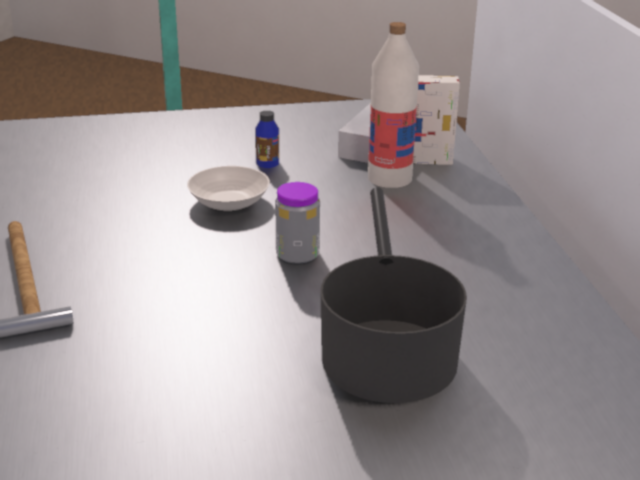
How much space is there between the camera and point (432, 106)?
1.867 meters

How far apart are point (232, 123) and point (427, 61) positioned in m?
2.367

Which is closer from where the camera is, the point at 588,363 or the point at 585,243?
the point at 588,363

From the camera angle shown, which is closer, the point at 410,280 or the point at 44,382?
the point at 44,382

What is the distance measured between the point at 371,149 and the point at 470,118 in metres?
0.578

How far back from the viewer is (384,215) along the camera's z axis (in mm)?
1445

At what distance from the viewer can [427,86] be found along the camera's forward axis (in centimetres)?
184.7

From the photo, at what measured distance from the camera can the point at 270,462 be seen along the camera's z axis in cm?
115.2

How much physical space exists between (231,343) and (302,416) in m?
0.194

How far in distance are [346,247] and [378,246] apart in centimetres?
23.3

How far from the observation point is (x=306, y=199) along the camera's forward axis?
4.969 ft

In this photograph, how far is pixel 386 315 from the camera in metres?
1.415

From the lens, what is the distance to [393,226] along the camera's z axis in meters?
1.690

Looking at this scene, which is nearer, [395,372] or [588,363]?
[395,372]

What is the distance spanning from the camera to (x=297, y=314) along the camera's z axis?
1438 mm

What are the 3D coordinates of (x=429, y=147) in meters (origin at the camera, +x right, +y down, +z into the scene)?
(0.223, -0.188, 1.910)

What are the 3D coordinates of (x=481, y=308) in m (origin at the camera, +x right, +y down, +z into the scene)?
(0.251, 0.106, 1.458)
